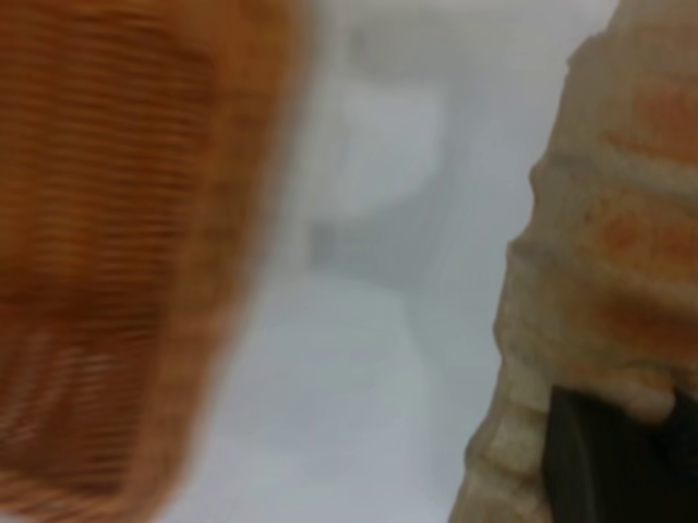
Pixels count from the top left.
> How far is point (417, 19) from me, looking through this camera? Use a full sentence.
In camera coordinates, point (417, 19) has a depth of 26.1 centimeters.
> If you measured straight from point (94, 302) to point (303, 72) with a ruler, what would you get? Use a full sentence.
The straight-line distance between point (94, 302) and point (303, 72) is 12.8 centimeters.
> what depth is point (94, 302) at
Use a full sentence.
From the look of it, point (94, 302) is 27.8 centimeters from the camera.
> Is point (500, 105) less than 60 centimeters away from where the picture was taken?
yes
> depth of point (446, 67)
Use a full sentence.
The camera's distance to point (446, 67) comes out to 26.6 centimeters.
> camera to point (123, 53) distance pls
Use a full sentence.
The camera's distance to point (123, 53) comes out to 25.5 centimeters.
